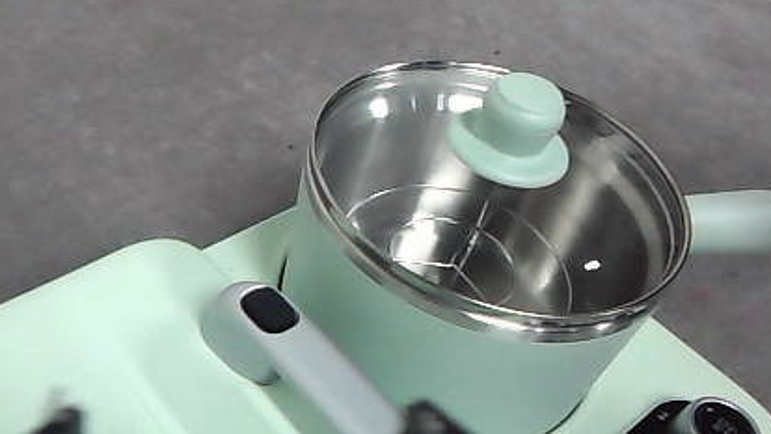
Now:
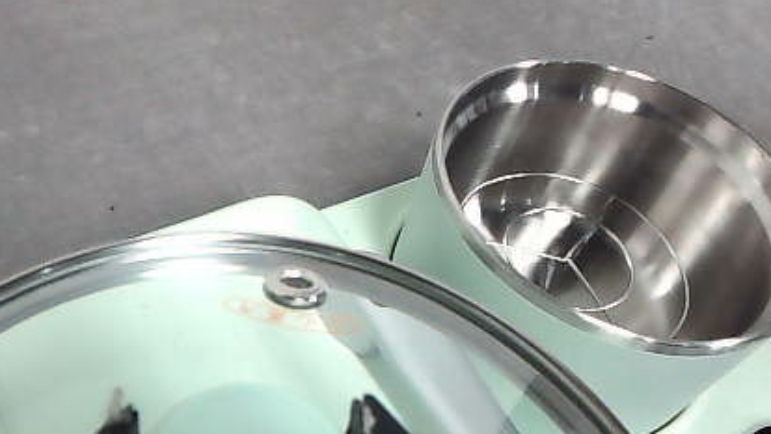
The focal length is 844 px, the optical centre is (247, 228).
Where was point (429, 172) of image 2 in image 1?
[302, 194]
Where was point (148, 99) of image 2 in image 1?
[11, 162]
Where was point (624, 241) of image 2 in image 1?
[503, 241]
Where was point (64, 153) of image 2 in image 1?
out of view
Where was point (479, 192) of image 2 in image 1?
[359, 210]
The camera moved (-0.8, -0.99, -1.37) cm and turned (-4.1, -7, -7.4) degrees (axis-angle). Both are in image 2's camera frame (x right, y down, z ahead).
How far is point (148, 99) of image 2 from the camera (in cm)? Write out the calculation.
In image 1: (11, 162)
Lens distortion: small
With the camera's turn undone = (11, 162) rotated by (4.1, 7, 7.4) degrees = (131, 80)
Parallax in y = 80 − 99 = -19 px
Pixels from centre = 80 − 228 = -148 px
Depth = (focal length × move down − pixels from centre × move ahead) ÷ parallax = (844 × (-0.99) − (-148) × (-1.37)) ÷ (-19) = (-835.56 − 202.76) ÷ (-19) = -1038.32 ÷ (-19) = 54.6 cm
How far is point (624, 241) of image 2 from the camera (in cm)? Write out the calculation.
In image 1: (503, 241)
Lens distortion: small
With the camera's turn undone = (503, 241) rotated by (4.1, 7, 7.4) degrees = (620, 221)
Parallax in y = 221 − 241 = -20 px
Pixels from centre = 221 − 228 = -7 px
Depth = (focal length × move down − pixels from centre × move ahead) ÷ parallax = (844 × (-0.99) − (-7) × (-1.37)) ÷ (-20) = (-835.56 − 9.59) ÷ (-20) = -845.15 ÷ (-20) = 42.3 cm
